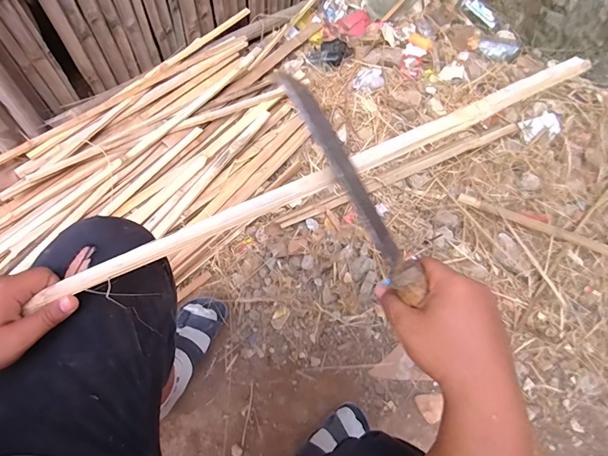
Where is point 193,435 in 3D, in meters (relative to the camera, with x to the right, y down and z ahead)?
(-0.220, 0.410, 0.712)

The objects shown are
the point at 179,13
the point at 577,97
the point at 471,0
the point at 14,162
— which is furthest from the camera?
the point at 471,0

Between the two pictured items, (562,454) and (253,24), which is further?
(253,24)

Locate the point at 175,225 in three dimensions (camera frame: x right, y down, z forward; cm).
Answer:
(-31.0, -0.7, 86.3)

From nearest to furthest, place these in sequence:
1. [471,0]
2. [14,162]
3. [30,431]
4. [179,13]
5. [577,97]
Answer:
[30,431] < [14,162] < [179,13] < [577,97] < [471,0]

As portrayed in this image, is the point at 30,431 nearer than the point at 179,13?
Yes

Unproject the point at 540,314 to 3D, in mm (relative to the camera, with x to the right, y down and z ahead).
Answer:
(525, 194, 860)

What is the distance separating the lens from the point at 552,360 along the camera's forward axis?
837 millimetres

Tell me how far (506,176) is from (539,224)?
0.16m

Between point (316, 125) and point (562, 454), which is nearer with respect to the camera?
point (316, 125)

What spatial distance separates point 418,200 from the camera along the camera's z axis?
3.193ft

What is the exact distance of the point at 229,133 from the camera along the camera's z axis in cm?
97.3

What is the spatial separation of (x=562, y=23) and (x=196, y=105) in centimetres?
114.8

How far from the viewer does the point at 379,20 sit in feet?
4.31

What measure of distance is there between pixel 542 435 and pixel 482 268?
353 mm

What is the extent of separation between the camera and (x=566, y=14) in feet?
3.89

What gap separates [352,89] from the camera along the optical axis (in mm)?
1138

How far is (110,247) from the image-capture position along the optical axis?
39.9 cm

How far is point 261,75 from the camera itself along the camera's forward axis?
3.638ft

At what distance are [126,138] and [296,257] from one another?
1.733 feet

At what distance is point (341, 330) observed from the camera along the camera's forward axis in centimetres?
82.1

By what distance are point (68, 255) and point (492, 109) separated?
0.48 m

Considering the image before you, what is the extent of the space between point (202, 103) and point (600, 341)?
1.11 meters
